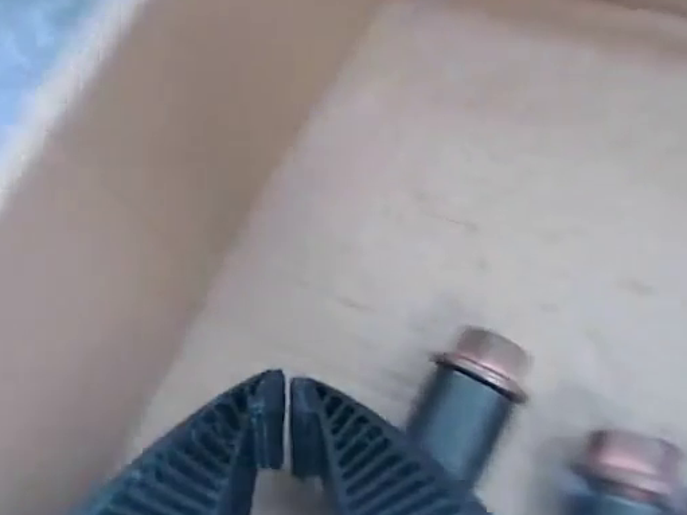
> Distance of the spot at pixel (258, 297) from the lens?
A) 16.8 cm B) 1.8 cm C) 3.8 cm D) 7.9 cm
A) 16.8 cm
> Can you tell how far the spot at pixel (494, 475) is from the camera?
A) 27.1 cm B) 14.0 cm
B) 14.0 cm
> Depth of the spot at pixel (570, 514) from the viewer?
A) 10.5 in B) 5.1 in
B) 5.1 in
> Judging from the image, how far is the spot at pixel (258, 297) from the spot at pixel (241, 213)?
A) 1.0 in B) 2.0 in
A) 1.0 in
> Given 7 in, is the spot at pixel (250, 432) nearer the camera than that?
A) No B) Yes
B) Yes
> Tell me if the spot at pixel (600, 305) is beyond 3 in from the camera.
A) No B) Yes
B) Yes
